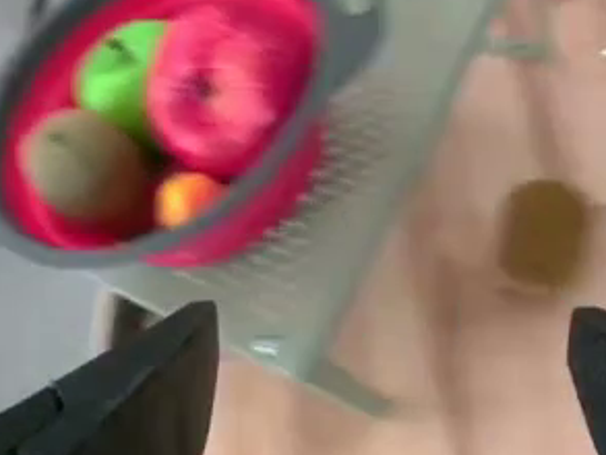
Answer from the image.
### Which way should I slide the crop box to centre the pale brown kiwi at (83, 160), right or left?
1) left
2) right
1

### If this photo were rotated 90 degrees counterclockwise, would the pale brown kiwi be below or above the small orange fruit at (189, 189)?
1) above
2) below
2

### Would lifting the small orange fruit at (189, 189) straight up in the picture leave it on the right side of the image?
1) no
2) yes
1

